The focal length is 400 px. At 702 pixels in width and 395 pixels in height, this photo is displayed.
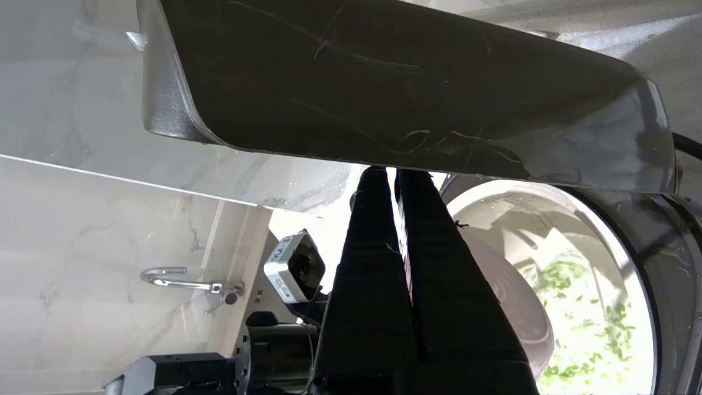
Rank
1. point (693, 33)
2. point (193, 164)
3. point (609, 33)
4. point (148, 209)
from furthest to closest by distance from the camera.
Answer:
point (148, 209) > point (193, 164) > point (609, 33) > point (693, 33)

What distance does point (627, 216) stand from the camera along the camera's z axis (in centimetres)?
25.8

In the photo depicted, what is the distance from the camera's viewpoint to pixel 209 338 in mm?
1494

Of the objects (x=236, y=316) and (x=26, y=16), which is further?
(x=236, y=316)

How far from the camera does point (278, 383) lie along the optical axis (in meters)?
0.318

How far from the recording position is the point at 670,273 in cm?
23.4

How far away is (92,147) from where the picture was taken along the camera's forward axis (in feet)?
2.079

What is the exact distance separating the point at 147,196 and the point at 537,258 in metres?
1.156

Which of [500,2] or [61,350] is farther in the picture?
[61,350]

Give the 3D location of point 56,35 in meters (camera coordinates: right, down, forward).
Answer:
(-0.417, -0.230, 0.581)

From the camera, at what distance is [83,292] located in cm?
126.5

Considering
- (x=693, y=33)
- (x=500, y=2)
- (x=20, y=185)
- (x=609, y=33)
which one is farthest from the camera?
(x=20, y=185)

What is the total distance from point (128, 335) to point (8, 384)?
341 millimetres

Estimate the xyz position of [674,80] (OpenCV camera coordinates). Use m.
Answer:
(0.314, -0.113, 0.375)

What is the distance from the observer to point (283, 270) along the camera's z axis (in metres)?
0.313

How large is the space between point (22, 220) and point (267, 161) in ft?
2.790

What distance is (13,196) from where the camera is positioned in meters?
1.097

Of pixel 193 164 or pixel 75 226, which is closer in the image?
pixel 193 164

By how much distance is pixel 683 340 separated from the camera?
0.224m

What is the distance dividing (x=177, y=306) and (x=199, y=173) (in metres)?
0.870

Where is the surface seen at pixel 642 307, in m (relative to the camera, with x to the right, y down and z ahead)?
(0.176, 0.066, 0.237)

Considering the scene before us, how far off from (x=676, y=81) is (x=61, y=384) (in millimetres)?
1748

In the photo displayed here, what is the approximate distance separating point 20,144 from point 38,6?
19.4cm
